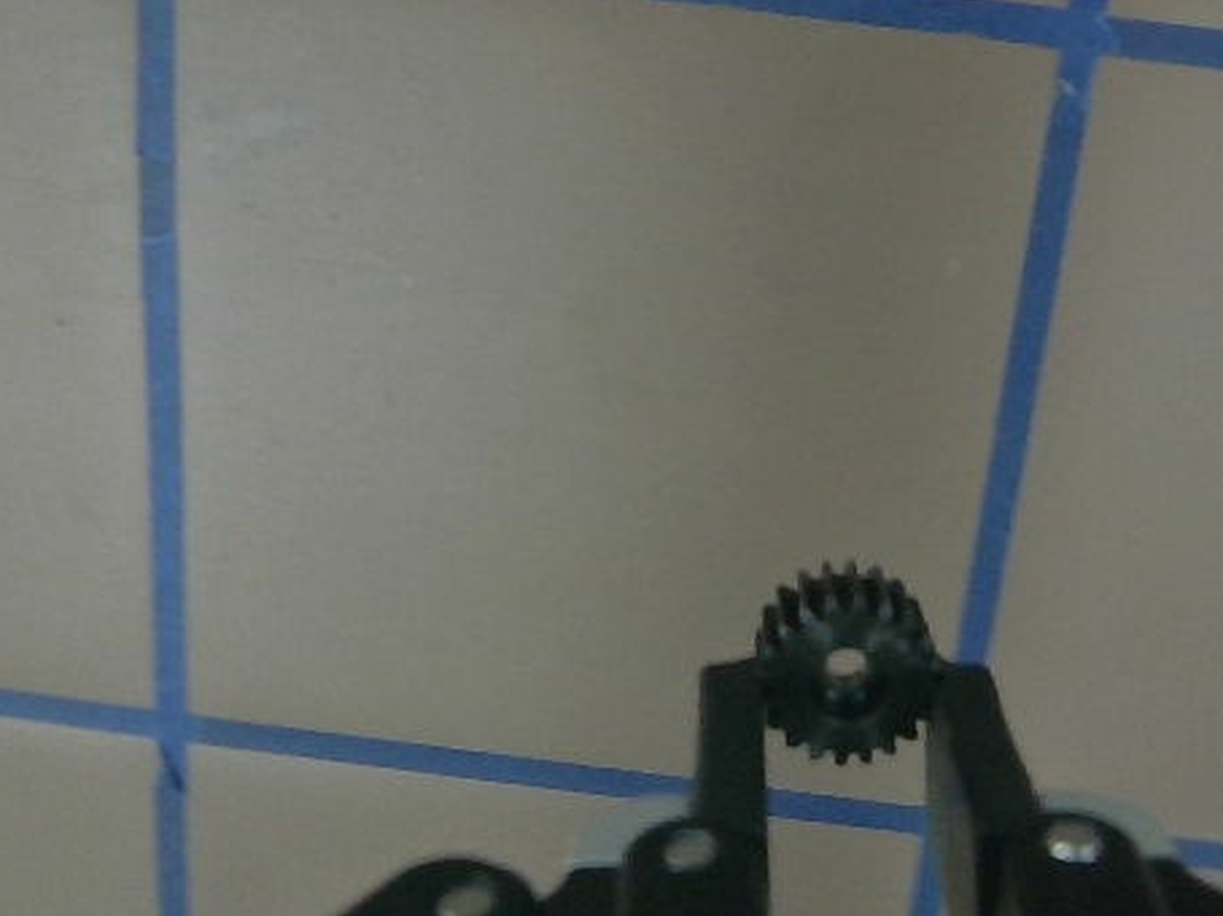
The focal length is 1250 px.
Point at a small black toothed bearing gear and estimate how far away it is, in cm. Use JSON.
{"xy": [849, 669], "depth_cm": 17.0}
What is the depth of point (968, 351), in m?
0.341
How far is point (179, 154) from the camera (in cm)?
33.7
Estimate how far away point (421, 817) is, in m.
0.393
